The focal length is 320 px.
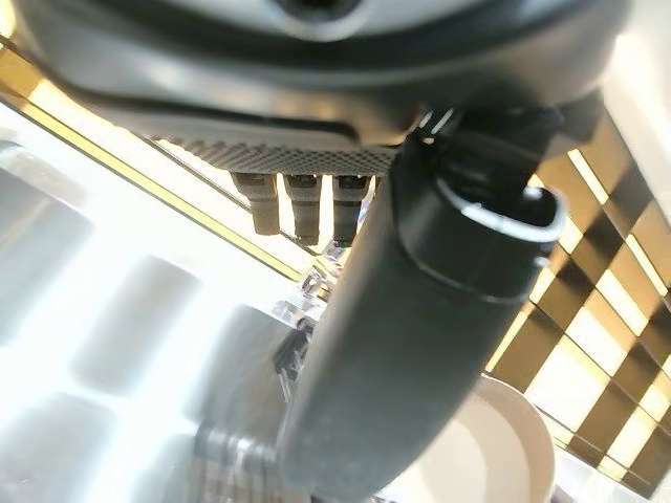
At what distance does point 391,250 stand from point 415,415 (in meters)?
0.04

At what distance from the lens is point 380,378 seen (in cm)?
7.2

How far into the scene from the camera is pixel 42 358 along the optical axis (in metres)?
0.40

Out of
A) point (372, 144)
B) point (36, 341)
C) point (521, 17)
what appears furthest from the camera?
point (36, 341)

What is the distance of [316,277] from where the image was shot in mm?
519

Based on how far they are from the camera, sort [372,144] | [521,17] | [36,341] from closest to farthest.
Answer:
[521,17] → [372,144] → [36,341]

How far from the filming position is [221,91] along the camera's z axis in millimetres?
51

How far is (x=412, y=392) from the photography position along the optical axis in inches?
2.82

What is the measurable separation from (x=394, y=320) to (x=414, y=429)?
31 mm

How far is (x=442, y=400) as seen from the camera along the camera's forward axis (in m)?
0.07

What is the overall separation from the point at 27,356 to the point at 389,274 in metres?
0.52

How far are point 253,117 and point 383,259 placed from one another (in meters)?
0.03

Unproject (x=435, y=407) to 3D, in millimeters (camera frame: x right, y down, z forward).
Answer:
(20, 32, 73)

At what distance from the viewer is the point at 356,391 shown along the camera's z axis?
2.96 inches

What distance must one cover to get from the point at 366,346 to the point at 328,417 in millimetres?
26

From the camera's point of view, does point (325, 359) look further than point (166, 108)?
Yes

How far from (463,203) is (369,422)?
0.06 m

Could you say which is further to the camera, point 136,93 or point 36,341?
point 36,341

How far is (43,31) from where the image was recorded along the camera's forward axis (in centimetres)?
4.4

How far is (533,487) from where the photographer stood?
34.3cm

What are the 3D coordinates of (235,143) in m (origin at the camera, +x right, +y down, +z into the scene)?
(-0.023, -0.025, 0.065)

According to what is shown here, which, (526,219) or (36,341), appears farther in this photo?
(36,341)

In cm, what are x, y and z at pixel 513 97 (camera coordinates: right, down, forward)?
(2.5, -2.6, 4.9)
